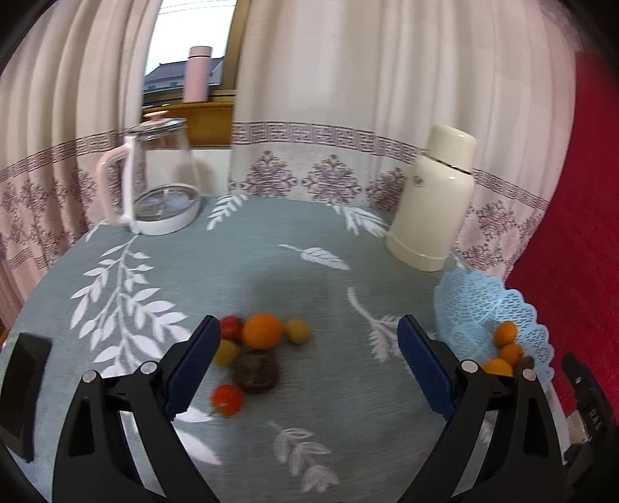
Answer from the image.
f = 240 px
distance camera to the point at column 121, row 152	25 cm
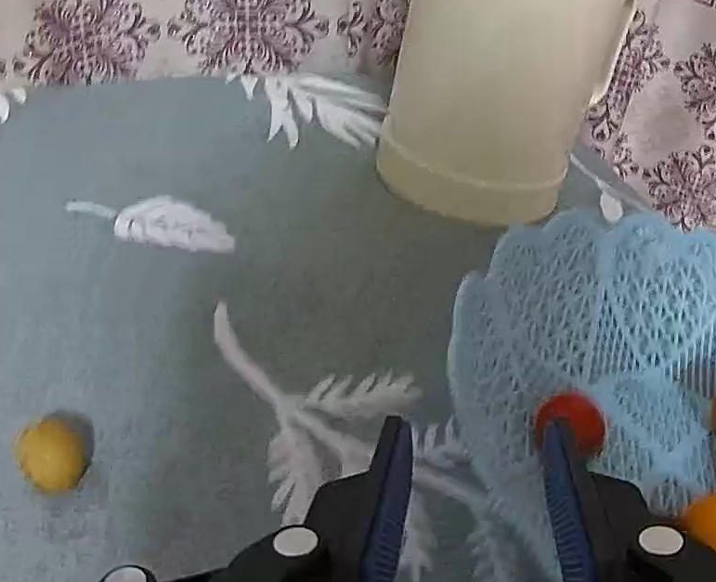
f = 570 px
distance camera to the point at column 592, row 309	25 cm
